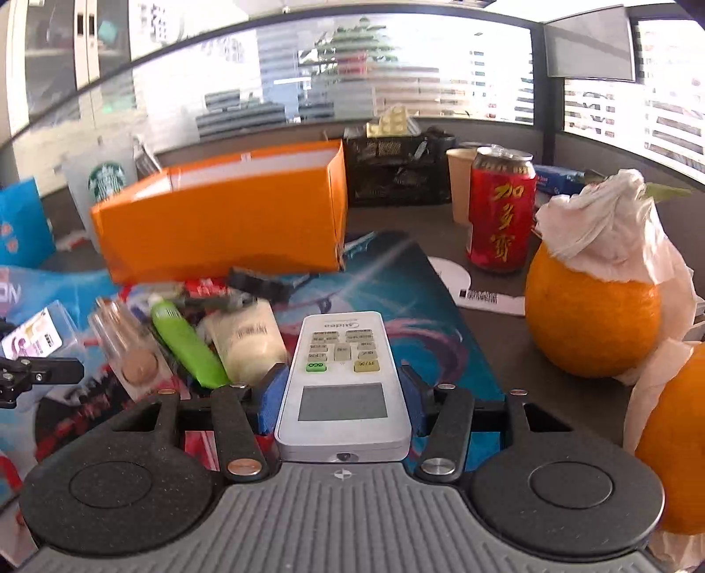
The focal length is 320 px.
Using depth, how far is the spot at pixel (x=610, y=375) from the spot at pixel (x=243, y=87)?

64.4 cm

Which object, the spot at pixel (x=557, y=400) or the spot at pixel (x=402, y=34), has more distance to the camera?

The spot at pixel (x=402, y=34)

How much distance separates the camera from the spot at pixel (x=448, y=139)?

43.4 cm

